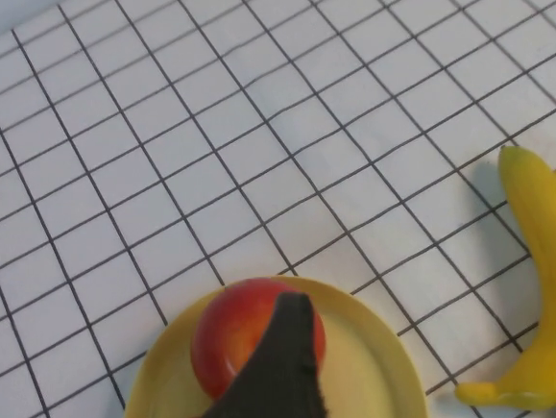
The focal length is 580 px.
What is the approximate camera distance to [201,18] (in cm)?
54.7

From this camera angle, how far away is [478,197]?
1.405 ft

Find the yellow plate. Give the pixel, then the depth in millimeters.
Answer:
(375, 381), 380 millimeters

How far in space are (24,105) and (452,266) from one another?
394mm

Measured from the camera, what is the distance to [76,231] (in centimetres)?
46.3

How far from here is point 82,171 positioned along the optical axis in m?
0.487

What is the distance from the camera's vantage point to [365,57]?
0.501 meters

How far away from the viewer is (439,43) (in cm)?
49.5

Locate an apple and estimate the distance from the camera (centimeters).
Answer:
(236,324), 32.7 centimeters

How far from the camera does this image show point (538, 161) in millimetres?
402

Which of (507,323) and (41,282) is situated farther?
(41,282)

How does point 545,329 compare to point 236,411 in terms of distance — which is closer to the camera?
point 236,411

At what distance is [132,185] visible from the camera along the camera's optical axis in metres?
0.475

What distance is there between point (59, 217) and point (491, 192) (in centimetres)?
33.6

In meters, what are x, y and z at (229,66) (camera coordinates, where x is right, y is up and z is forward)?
(-0.043, 0.127, 0.518)

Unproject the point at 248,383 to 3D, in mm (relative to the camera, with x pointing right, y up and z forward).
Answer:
(-4, -25, 83)

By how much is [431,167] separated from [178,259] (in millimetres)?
206

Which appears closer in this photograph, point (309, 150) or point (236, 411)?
point (236, 411)

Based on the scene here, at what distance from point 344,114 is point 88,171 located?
0.218 m
